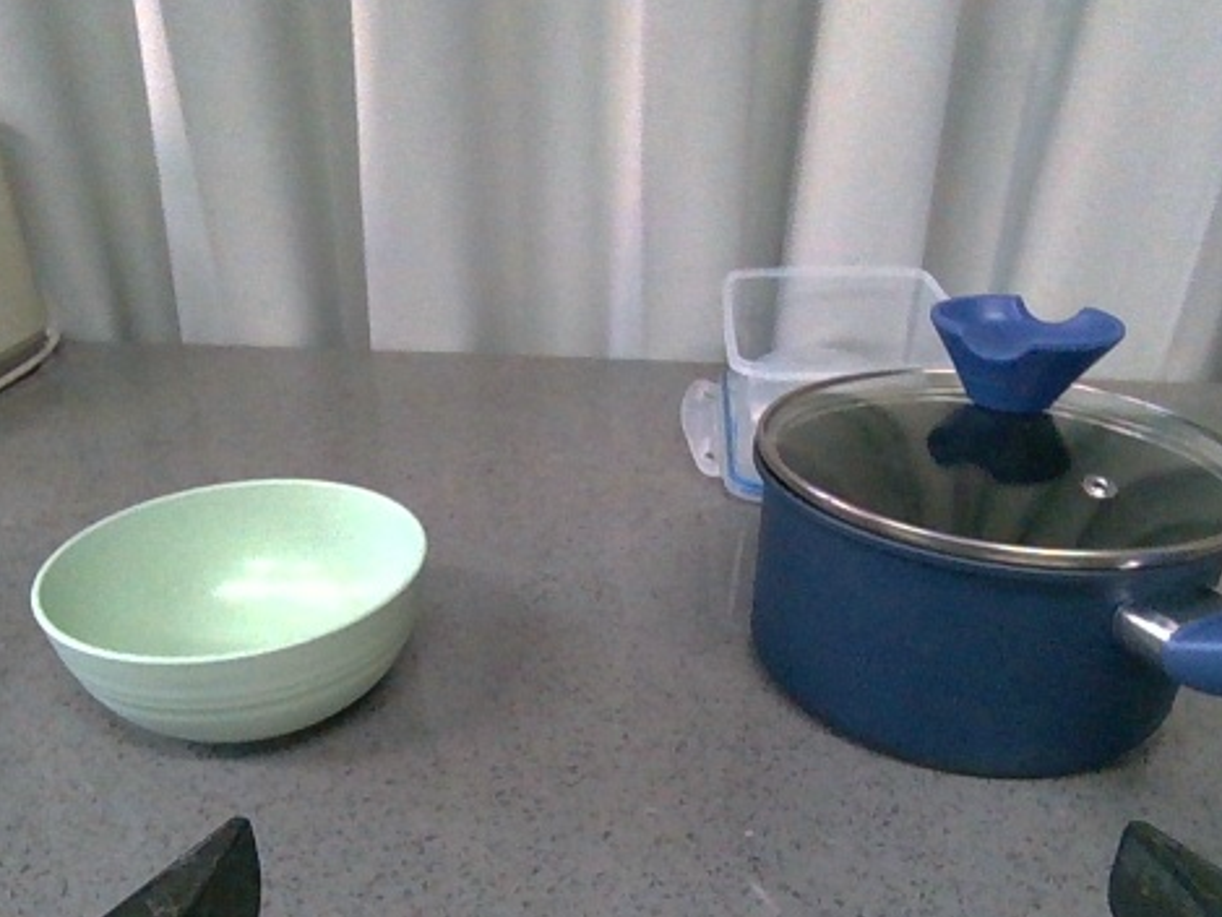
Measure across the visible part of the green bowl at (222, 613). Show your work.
Physical size ≈ 12.4 cm
Edges: (35, 610), (412, 610)
Size in the image = 412 - 35 = 377 px
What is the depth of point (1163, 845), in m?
0.094
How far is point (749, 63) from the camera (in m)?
0.652
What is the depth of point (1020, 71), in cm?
64.9
